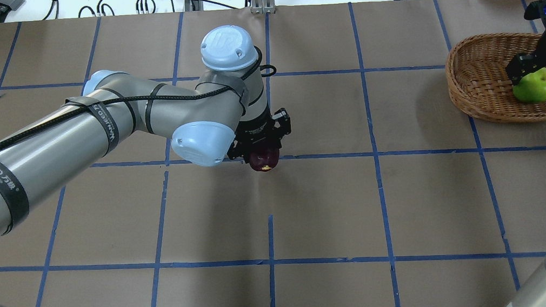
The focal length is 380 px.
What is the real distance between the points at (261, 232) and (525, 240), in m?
0.541
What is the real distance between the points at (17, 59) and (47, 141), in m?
0.851
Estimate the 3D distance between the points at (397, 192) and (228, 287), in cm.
41.9
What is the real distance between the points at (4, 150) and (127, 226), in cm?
49.9
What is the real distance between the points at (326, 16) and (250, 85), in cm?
61.3
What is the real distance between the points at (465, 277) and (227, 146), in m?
0.567
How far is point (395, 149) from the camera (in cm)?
87.3
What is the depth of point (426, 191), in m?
0.832
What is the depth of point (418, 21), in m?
1.031
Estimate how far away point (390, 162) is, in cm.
86.3
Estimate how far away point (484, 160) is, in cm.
85.4
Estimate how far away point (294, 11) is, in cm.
106.4
